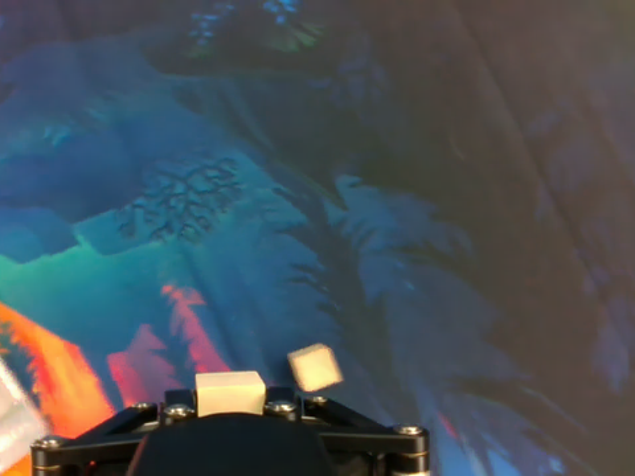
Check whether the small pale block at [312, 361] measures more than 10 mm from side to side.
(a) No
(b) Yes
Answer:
(b) Yes
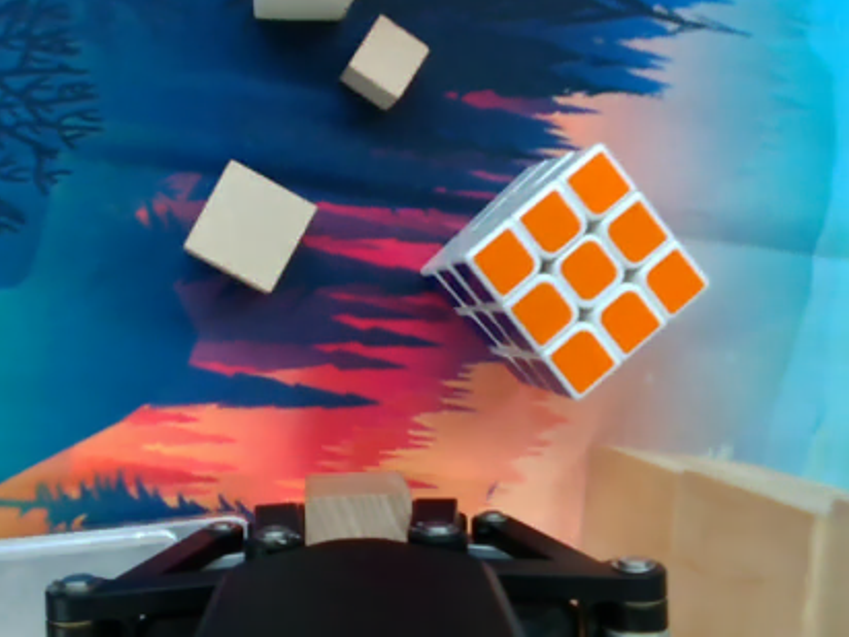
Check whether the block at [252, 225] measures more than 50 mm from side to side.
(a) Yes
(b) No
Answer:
(b) No
